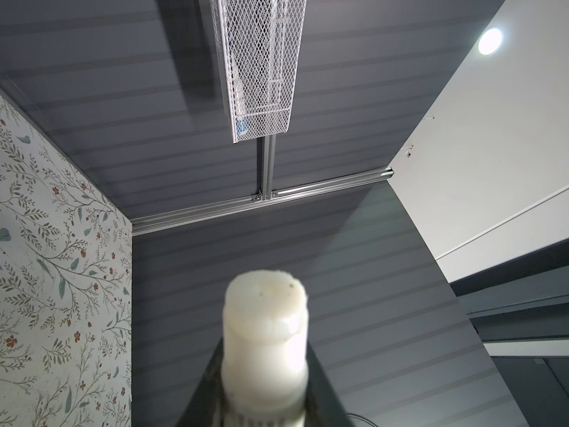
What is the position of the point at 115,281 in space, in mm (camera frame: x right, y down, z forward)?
(-424, 160, 560)

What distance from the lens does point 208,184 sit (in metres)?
0.720

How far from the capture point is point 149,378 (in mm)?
588

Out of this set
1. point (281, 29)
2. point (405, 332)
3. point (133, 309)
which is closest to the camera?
point (281, 29)

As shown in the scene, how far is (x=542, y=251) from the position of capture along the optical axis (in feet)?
5.482

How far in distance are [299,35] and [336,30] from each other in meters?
0.180

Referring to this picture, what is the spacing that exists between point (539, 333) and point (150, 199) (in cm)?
284.5

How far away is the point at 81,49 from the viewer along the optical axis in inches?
13.98

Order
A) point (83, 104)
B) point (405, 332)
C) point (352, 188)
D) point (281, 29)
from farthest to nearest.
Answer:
point (352, 188), point (405, 332), point (83, 104), point (281, 29)

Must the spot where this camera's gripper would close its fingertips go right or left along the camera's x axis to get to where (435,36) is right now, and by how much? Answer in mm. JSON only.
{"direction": "right", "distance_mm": 324}

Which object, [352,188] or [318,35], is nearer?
[318,35]

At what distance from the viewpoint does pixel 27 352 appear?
0.303 meters

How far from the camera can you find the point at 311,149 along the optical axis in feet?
2.378

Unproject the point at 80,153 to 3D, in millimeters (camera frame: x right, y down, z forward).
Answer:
(-462, -127, 499)

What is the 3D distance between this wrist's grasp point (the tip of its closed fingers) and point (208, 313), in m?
0.655

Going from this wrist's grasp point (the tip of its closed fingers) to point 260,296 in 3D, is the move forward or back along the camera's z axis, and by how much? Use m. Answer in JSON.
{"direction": "back", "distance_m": 0.030}

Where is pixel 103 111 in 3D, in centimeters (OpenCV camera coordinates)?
(-35.9, -18.9, 44.2)

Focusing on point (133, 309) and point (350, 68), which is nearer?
point (350, 68)

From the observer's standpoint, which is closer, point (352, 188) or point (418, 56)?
point (418, 56)

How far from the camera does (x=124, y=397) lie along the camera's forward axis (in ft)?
1.668

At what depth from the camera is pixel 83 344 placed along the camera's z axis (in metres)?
0.411

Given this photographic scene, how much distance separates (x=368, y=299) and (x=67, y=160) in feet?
2.709

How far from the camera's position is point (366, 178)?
91.5cm

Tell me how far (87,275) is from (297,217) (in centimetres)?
59.7

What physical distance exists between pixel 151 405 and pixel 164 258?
0.357m

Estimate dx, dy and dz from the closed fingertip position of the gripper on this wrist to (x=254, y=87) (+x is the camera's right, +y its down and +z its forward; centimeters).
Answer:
(-3.9, -23.5, 27.7)

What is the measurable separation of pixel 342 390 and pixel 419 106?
0.739 meters
